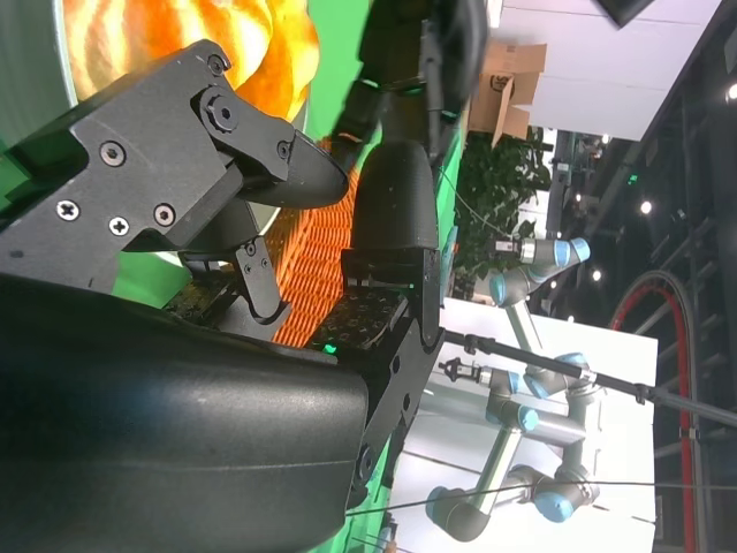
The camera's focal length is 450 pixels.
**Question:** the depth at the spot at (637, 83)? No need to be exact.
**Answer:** 236 centimetres

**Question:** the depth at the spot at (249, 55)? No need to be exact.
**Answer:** 20 centimetres

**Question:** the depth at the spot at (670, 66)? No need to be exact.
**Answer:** 224 centimetres

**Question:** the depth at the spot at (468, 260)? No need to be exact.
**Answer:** 485 centimetres

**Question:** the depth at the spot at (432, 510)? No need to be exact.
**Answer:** 148 centimetres

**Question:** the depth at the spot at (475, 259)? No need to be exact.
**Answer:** 479 centimetres

